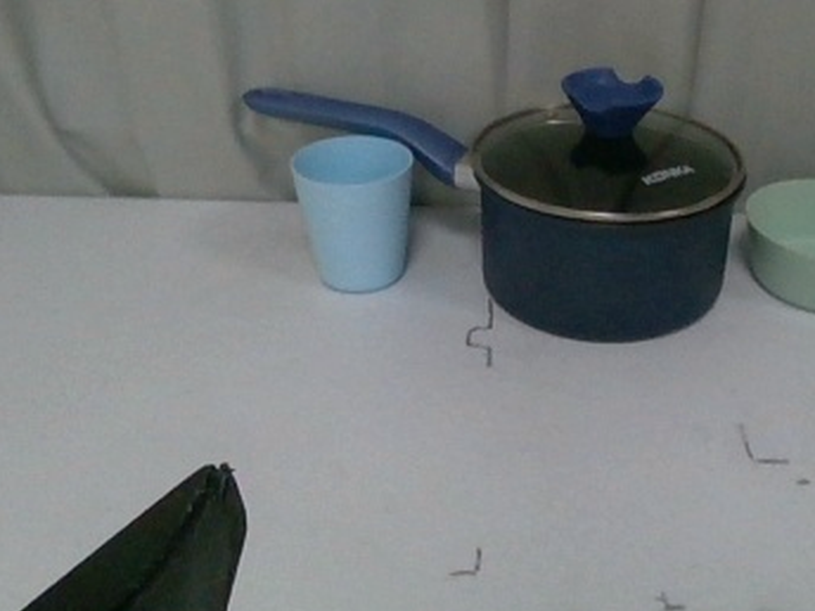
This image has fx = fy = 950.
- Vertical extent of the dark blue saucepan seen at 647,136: 13.7 cm
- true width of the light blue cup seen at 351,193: 6.5 cm
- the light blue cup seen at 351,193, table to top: 8.8 cm
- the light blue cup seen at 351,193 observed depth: 56.9 cm
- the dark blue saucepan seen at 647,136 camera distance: 59.5 cm
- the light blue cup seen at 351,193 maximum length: 10.3 cm
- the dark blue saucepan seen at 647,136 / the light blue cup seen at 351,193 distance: 18.7 cm
